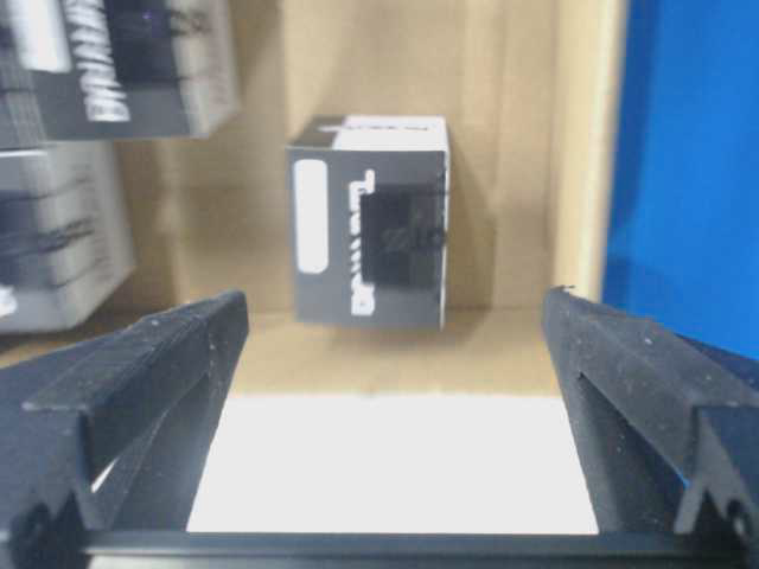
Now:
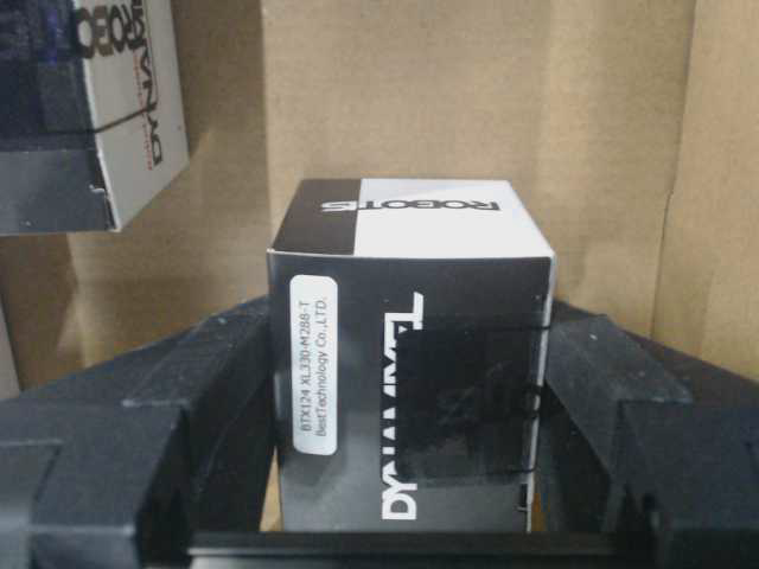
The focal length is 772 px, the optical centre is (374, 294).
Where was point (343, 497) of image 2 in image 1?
[329, 294]
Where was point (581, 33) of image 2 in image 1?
[483, 19]
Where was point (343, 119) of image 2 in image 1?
[335, 78]
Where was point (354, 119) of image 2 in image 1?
[342, 77]
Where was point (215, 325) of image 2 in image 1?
on the gripper
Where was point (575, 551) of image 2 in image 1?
on the gripper
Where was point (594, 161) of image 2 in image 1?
[497, 101]
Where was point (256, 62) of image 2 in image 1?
[281, 43]
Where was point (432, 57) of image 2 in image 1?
[389, 37]
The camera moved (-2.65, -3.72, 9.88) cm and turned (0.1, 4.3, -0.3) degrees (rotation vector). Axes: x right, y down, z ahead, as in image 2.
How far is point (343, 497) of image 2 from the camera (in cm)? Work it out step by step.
Same point in image 1: (329, 294)
Lens distortion: small
Without the rotation = (329, 294) rotated by (-0.1, -4.3, 0.3) degrees = (270, 295)
Shift in y = 295 − 497 = -202 px
Pixels from centre = 295 − 294 = 1 px
Depth = (focal length × move down − pixels from centre × move ahead) ÷ shift = (772 × (-3.72) − 1 × 9.88) ÷ (-202) = (-2871.84 − 9.88) ÷ (-202) = -2881.72 ÷ (-202) = 14.3 cm
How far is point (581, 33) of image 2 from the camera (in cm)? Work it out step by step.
Same point in image 1: (483, 19)
Lens distortion: small
Without the rotation = (483, 19) rotated by (-0.1, -4.3, 0.3) degrees = (426, 23)
Shift in x = 426 − 581 = -155 px
Pixels from centre = 426 − 374 = 52 px
Depth = (focal length × move right − pixels from centre × move ahead) ÷ shift = (772 × (-2.65) − 52 × 9.88) ÷ (-155) = (-2045.8 − 513.76) ÷ (-155) = -2559.56 ÷ (-155) = 16.5 cm
